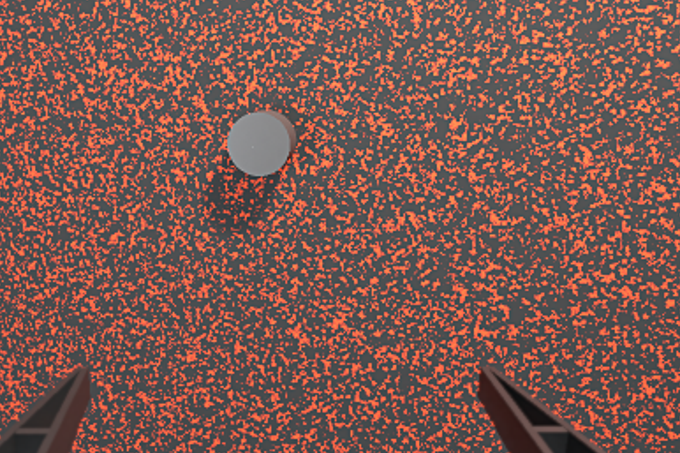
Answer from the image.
How much do the fingers need to go left or right to get in line with the point at (613, 445)?
right: 24.3 centimetres
Say how far the tool tip is from the cap.
27.1 centimetres
How far would my fingertips travel in a straight line to get to the point at (261, 73)?
30.8 centimetres
what is distance of the point at (613, 445) to the camera
42.7 centimetres
In the eye-in-hand camera, how far vertically is the point at (613, 445) from the gripper's approach line?
down: 19.5 centimetres
